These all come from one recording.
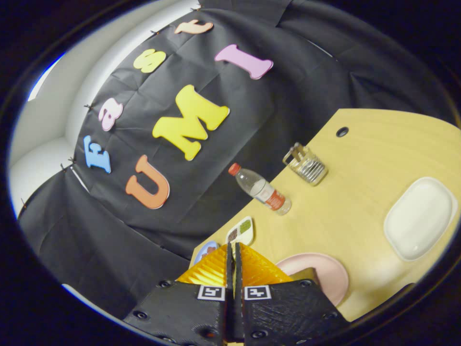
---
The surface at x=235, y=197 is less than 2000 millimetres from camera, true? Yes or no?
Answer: Yes.
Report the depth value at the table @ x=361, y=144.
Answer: 334 millimetres.
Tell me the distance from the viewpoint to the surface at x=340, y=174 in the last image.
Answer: 354 millimetres.
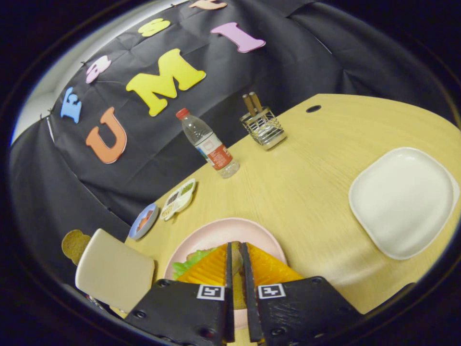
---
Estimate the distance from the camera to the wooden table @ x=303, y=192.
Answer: 224 millimetres.
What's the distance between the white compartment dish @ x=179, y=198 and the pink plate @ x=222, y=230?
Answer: 308 millimetres.
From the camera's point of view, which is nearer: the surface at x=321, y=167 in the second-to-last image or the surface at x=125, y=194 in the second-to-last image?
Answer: The surface at x=321, y=167 in the second-to-last image.
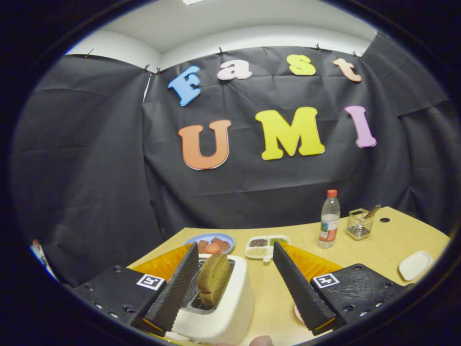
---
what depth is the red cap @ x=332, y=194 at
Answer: 400 millimetres.
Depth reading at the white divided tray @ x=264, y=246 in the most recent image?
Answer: 500 millimetres.
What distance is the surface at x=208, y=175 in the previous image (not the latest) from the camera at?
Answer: 529 millimetres.
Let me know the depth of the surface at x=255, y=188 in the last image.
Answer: 840 millimetres.
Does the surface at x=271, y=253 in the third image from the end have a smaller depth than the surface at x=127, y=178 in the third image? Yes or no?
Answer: Yes.
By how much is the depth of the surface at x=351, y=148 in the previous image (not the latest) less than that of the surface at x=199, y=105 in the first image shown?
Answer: 511 millimetres.
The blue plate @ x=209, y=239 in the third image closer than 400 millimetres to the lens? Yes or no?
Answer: No.
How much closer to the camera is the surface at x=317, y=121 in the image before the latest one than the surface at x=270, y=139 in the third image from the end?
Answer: 407 millimetres.
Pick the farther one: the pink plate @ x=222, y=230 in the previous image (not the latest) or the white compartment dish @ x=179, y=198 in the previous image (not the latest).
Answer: The white compartment dish.
